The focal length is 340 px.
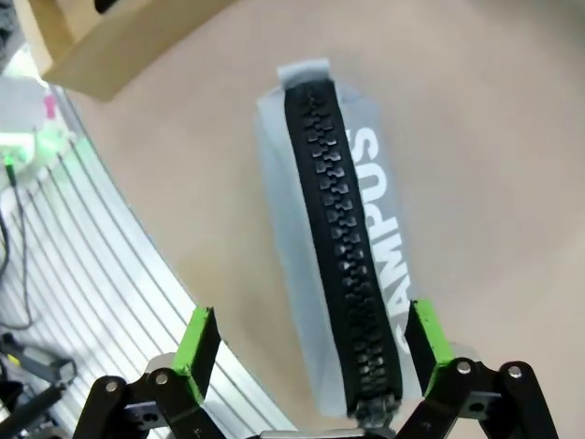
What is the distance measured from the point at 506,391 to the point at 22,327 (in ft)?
2.15

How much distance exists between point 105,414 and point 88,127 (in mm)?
264

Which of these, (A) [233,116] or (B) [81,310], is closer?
(A) [233,116]

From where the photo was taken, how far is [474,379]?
8.3 centimetres

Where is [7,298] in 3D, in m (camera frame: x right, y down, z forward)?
(-0.510, 0.138, 0.443)

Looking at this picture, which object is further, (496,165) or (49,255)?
(49,255)

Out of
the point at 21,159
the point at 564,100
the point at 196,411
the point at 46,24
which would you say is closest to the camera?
the point at 196,411

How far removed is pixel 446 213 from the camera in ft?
0.78

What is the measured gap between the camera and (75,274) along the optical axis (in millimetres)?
423

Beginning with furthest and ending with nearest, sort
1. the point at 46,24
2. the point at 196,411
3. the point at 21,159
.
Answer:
the point at 21,159 > the point at 46,24 > the point at 196,411

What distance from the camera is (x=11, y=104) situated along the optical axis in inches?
13.43

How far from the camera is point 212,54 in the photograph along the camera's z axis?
0.808ft

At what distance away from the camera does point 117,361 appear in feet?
1.39

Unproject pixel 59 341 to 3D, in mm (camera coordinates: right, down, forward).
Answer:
(-377, 195, 436)

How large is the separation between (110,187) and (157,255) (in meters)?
0.11

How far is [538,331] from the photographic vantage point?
23.7 cm

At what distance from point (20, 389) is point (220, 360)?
432mm

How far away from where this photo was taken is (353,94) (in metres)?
0.22

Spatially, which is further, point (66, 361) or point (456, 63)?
point (66, 361)

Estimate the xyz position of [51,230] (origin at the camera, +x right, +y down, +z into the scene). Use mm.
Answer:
(-361, 15, 423)

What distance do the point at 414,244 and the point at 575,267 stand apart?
16.7 centimetres

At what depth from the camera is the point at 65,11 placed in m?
0.25

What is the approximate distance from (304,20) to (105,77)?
0.16 metres
